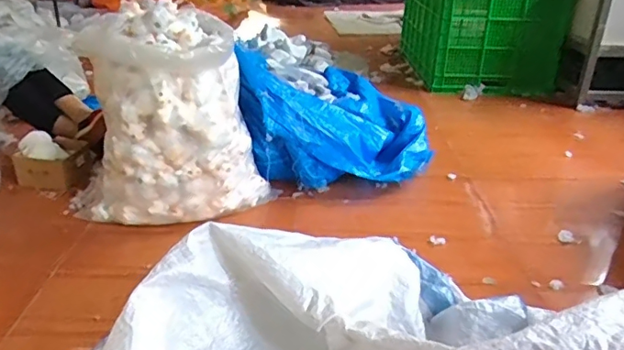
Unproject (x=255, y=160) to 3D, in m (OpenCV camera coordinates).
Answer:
(-0.176, -0.044, 1.614)

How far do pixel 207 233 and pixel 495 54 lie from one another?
2003 mm

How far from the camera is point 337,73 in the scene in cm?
220.0

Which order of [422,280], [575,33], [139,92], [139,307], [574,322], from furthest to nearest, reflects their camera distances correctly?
[575,33], [139,92], [422,280], [139,307], [574,322]

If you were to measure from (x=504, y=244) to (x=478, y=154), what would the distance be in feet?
1.857

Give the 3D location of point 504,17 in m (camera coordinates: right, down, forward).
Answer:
(0.865, -0.708, 2.322)

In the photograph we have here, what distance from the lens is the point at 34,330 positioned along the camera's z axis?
105.3 centimetres

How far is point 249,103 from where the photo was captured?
5.079ft

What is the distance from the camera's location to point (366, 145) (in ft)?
5.566

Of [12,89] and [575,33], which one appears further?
[575,33]

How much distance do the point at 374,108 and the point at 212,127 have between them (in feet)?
2.744

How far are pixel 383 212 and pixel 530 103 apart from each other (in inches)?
49.04

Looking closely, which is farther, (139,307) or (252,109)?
(252,109)

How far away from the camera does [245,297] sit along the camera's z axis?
2.788 feet

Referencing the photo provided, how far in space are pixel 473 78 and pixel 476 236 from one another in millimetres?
1183

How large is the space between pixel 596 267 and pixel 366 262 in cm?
78.7

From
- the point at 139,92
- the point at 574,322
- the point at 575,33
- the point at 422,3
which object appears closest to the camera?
the point at 574,322

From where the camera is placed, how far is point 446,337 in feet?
3.065

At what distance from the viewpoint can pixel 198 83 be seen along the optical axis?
1292mm

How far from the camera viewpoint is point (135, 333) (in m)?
0.731

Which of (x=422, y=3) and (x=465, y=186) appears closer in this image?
(x=465, y=186)

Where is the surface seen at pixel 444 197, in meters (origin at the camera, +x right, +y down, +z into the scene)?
(0.452, 0.077, 1.761)

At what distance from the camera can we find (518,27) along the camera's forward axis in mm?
2294
